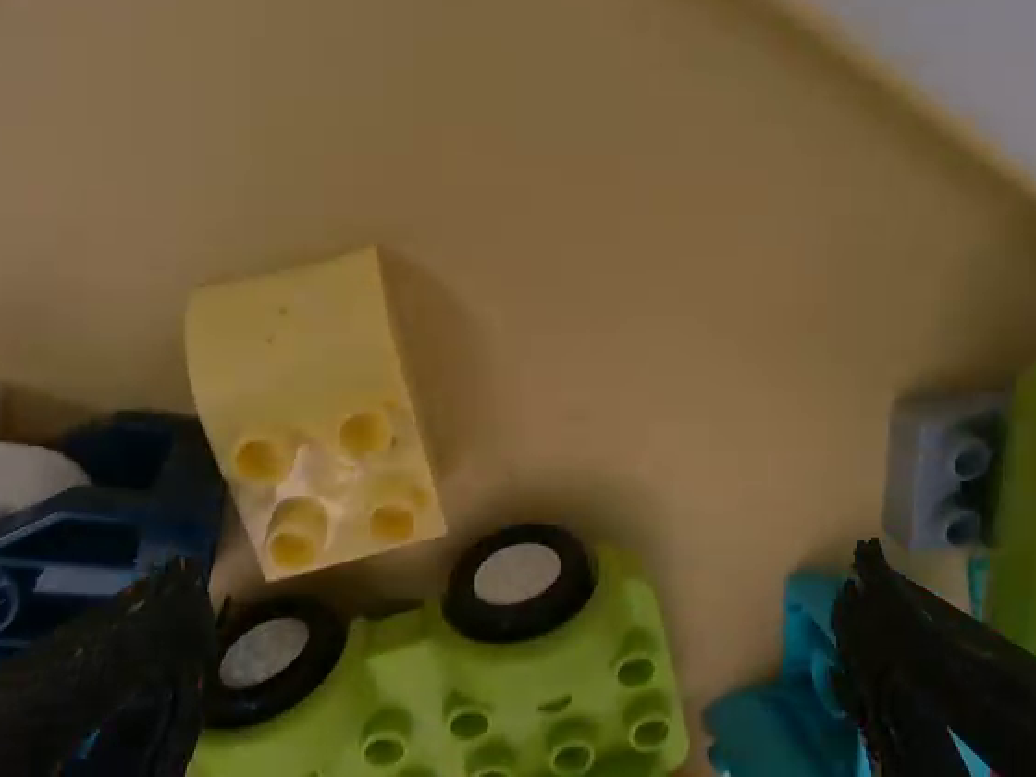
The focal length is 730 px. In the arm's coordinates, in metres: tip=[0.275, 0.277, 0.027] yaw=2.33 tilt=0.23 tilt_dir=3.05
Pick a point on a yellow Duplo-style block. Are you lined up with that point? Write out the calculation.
Yellow Duplo-style block: pixel (306, 407)
Where the gripper would land: (474, 431)
Offset right in the picture ≈ -0.029 m
Offset up in the picture ≈ 0.015 m
Picture right, in the arm's axes = (cos(yaw), sin(yaw)) = (cos(2.33), sin(2.33)) = (-0.688, 0.725)
Picture up, in the arm's axes = (-sin(yaw), cos(yaw)) = (-0.725, -0.688)
Move = offset right × picture right + offset up × picture up = -0.029 × (-0.688, 0.725) + 0.015 × (-0.725, -0.688) = (0.009, -0.031) m
Goal = tip + move = (0.275, 0.277) + (0.009, -0.031) = (0.284, 0.246) m
Length of the move = √(0.009² + (-0.031)²) = 0.032 m
Lined up (within 0.02 m)? 0.032 ≥ 0.02, so no
